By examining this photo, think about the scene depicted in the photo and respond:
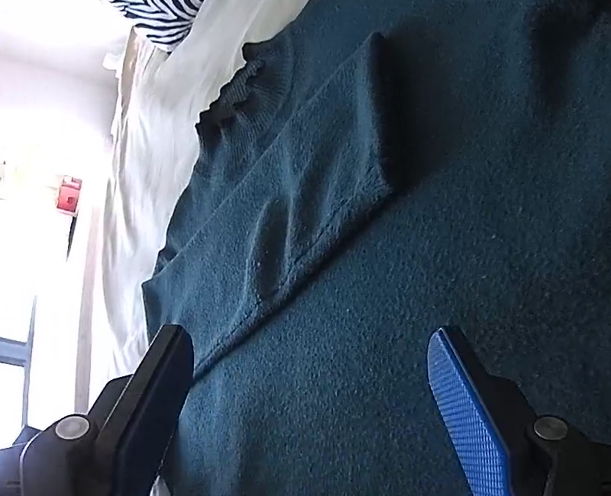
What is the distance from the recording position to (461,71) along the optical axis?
19.4 centimetres

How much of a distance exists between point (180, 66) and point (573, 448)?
2.474 feet

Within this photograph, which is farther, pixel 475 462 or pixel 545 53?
pixel 545 53

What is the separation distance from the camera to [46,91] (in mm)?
1968

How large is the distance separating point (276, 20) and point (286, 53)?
0.212 feet

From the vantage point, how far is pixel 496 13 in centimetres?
17.8

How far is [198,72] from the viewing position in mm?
597

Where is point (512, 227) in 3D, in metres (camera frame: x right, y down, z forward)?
(0.076, -0.007, 0.163)

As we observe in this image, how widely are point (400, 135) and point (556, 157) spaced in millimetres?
91

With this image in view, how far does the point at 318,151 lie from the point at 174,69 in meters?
0.57

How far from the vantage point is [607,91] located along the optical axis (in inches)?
5.20

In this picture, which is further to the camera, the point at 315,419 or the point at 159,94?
the point at 159,94

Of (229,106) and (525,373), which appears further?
(229,106)

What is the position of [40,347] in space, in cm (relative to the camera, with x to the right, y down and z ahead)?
(-141.4, 55.7, 221.7)

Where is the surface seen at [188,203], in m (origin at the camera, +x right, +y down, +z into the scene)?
(-0.123, -0.046, 0.485)

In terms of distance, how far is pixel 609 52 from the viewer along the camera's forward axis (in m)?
0.13

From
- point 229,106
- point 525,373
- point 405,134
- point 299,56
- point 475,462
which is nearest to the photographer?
point 475,462

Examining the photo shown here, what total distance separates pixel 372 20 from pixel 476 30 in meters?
0.09

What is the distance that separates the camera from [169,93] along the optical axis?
716mm

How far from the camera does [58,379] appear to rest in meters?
1.91

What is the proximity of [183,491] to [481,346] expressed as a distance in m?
0.32

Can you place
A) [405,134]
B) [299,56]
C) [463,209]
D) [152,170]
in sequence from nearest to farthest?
1. [463,209]
2. [405,134]
3. [299,56]
4. [152,170]

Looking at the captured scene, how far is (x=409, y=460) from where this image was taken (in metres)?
0.18
